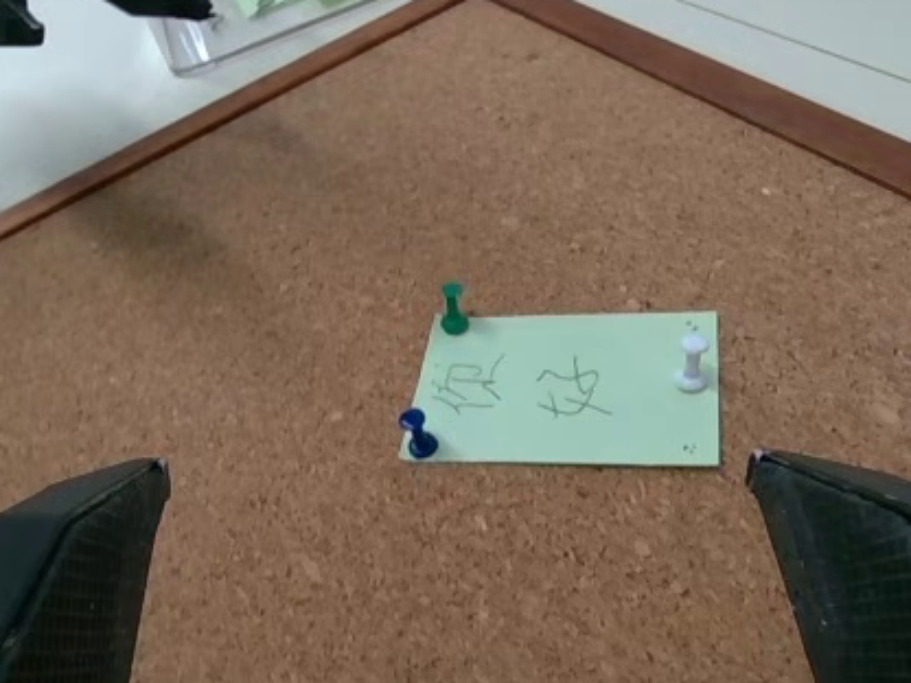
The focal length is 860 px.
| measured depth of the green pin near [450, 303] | 23.8 cm. |
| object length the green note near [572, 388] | 7.5 cm. |
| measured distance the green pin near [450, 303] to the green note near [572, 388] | 4.3 cm. |
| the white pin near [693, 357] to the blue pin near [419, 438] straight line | 6.9 cm. |
